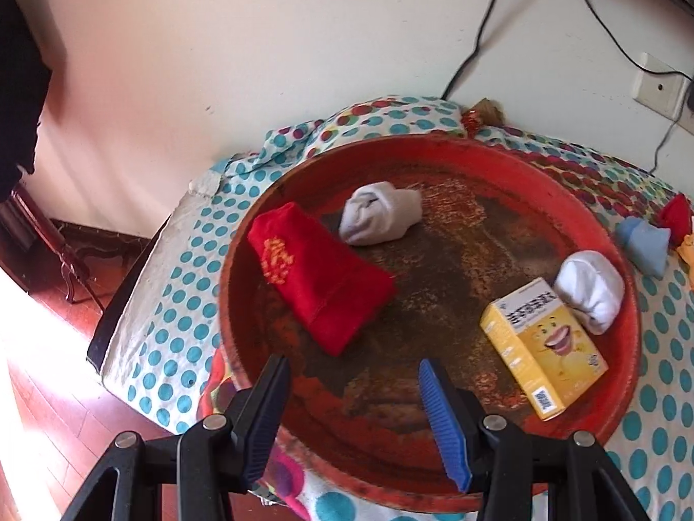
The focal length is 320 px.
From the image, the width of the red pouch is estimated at two inches.
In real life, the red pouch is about four inches long.
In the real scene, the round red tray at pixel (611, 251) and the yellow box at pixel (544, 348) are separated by five inches, point to point.
